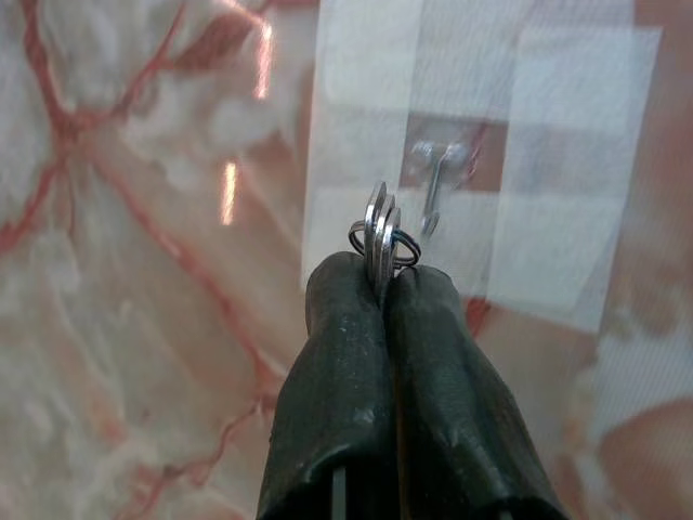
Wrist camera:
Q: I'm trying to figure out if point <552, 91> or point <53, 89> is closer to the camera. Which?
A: Should be point <552, 91>.
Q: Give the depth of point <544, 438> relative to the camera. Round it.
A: 0.15 m.
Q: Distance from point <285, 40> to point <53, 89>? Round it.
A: Approximately 0.12 m.
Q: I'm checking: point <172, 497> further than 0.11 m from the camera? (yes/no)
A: yes
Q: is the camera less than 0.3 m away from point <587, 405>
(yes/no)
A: yes
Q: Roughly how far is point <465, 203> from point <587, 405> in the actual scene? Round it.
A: Just about 0.08 m.
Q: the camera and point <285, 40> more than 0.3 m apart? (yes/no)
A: no
